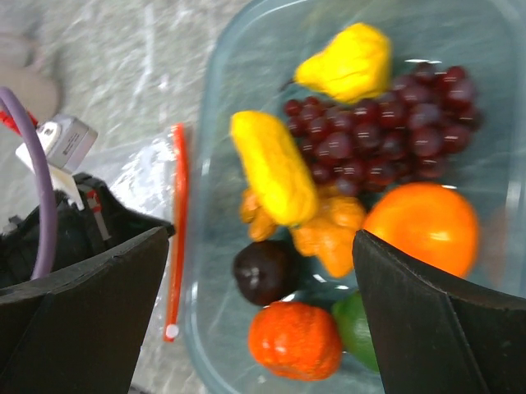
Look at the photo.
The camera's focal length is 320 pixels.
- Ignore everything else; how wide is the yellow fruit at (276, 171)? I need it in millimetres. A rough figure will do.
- roughly 51 mm
